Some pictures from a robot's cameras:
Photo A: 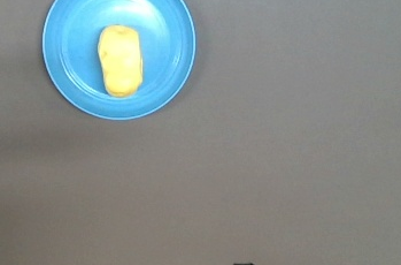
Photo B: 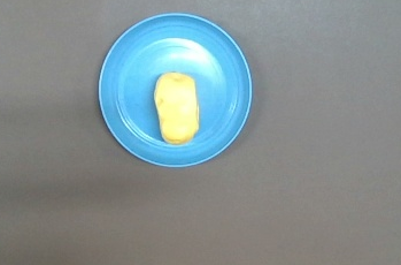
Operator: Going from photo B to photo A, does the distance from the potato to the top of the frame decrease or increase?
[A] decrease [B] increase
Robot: [A] decrease
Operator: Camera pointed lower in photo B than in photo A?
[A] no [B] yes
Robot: [A] no
